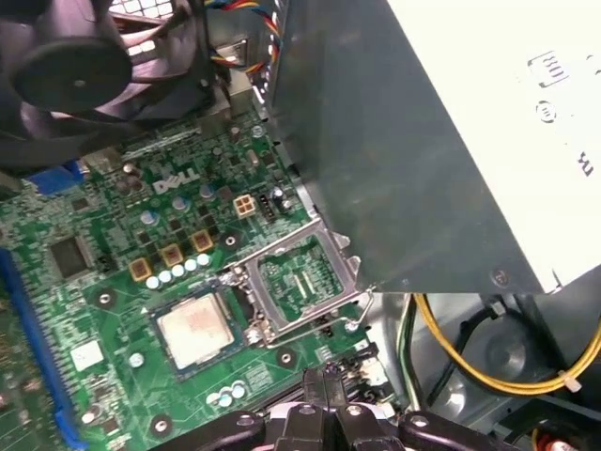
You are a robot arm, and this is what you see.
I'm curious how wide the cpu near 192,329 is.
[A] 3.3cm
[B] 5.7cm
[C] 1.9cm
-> A
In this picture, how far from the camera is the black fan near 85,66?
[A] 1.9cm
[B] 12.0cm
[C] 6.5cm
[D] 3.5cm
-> B
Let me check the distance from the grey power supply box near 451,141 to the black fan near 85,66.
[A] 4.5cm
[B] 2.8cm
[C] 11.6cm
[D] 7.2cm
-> C
